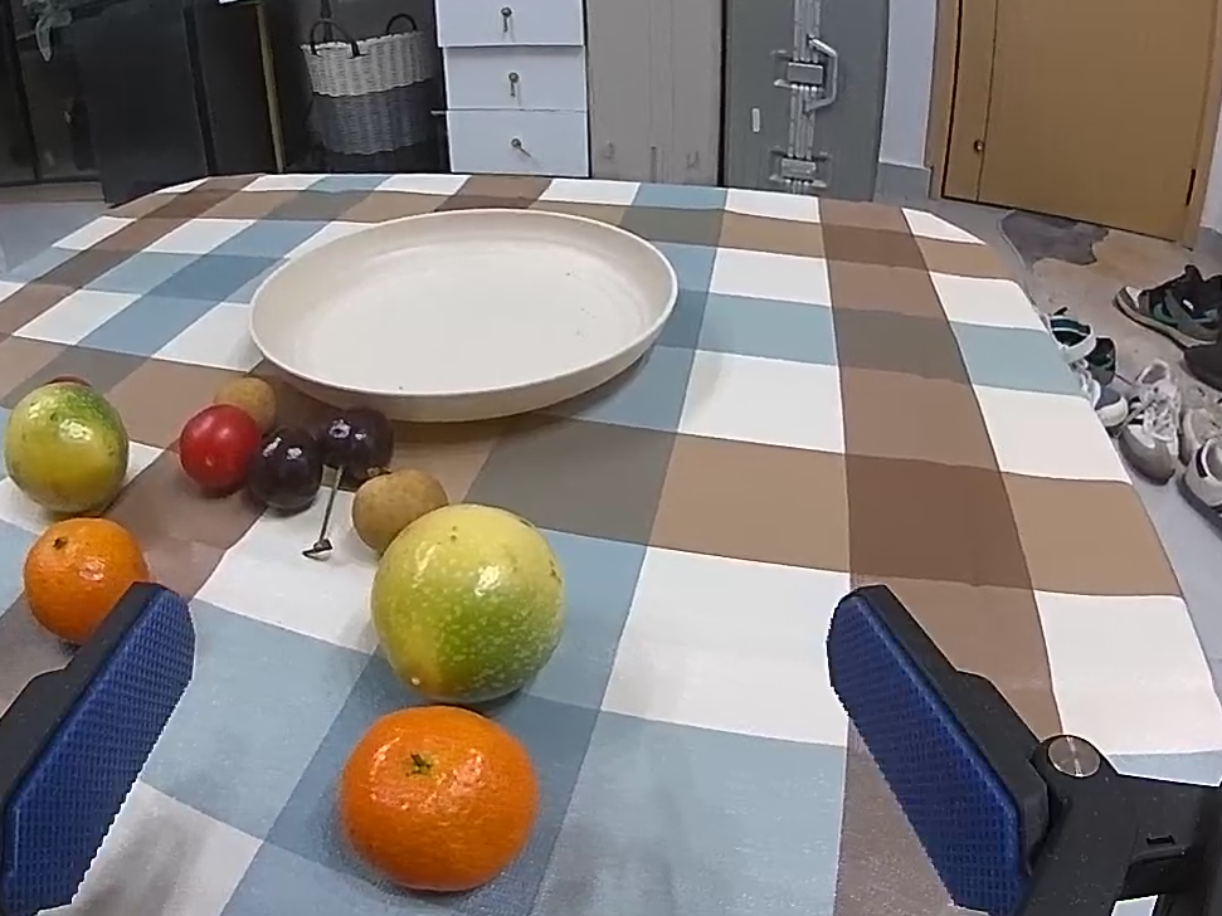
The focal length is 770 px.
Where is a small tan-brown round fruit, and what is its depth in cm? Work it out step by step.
Location: (394, 498)
Edges: (355, 529), (429, 475)
Span in pixels = √((429 − 355)² + (529 − 475)²) = 92 px
Real span ≈ 2.8 cm
Distance = focal length × real span / span in pixels = 770 × 2.8 / 92 = 23.4 cm
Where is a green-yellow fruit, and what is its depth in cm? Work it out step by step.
Location: (471, 589)
Edges: (435, 509), (503, 695)
Span in pixels = √((503 − 435)² + (695 − 509)²) = 198 px
Real span ≈ 4.7 cm
Distance = focal length × real span / span in pixels = 770 × 4.7 / 198 = 18.3 cm
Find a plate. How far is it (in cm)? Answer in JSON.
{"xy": [436, 317], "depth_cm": 37.1}
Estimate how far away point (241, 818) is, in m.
0.158
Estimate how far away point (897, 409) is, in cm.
28.9
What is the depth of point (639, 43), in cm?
152.1
